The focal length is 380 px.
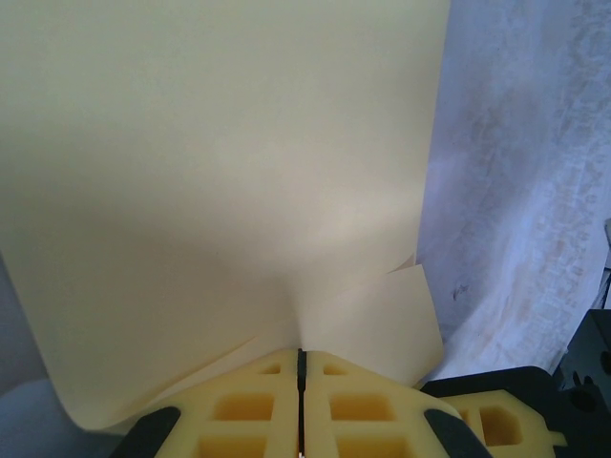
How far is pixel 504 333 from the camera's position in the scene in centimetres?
22.5

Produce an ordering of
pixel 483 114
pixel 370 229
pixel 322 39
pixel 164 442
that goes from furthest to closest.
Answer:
1. pixel 483 114
2. pixel 370 229
3. pixel 322 39
4. pixel 164 442

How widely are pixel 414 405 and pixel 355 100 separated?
0.218 ft

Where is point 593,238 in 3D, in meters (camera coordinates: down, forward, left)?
(0.006, 0.372, -0.295)

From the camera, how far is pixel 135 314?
2.50 inches

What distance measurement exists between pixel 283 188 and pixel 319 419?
4.5 cm

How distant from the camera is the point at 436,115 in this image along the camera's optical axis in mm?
116

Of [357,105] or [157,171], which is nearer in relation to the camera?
[157,171]

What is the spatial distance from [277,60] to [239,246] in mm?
37

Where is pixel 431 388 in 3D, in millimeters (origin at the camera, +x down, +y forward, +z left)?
(52, 124, -44)

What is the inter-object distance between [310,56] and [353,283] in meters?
0.058

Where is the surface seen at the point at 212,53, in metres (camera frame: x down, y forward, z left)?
(-0.030, 0.062, 0.015)

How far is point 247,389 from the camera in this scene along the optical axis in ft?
0.234

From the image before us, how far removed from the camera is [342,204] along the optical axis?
0.094 m

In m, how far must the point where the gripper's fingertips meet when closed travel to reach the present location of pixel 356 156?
0.055

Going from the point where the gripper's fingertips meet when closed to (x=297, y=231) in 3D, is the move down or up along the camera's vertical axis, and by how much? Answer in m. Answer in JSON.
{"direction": "up", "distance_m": 0.034}

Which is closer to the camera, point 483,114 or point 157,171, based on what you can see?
point 157,171

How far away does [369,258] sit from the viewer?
106 mm

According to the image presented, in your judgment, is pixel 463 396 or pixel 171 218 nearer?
pixel 171 218

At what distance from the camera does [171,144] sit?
6.1 cm

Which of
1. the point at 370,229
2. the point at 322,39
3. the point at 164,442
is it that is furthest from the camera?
the point at 370,229

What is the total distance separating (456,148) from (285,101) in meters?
0.079

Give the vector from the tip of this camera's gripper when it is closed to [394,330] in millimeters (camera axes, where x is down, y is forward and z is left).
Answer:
(-1, 33, -31)

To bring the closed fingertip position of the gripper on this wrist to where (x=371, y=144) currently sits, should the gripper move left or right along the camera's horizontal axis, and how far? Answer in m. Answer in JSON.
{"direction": "right", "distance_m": 0.018}

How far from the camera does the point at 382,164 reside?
4.01 inches

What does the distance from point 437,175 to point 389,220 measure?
29 millimetres

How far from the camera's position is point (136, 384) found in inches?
2.62
